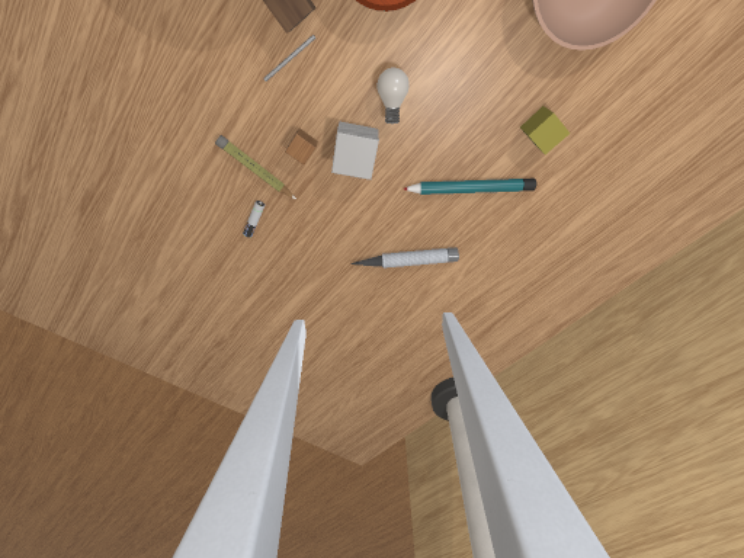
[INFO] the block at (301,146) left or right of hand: left
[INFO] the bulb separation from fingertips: 0.281 metres
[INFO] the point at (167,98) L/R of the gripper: left
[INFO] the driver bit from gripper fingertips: 0.316 metres
